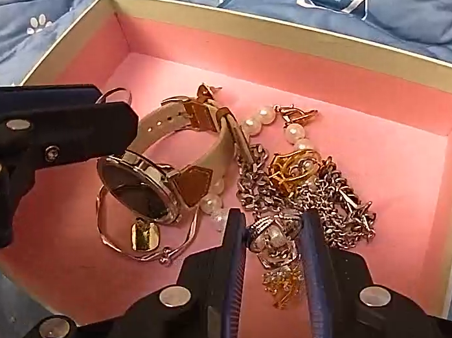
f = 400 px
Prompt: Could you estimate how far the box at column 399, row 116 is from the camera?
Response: 19.3cm

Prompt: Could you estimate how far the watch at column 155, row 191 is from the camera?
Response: 15.1cm

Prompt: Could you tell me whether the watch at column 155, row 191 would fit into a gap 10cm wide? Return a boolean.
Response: true

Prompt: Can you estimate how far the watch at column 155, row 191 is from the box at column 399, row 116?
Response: 12.2cm

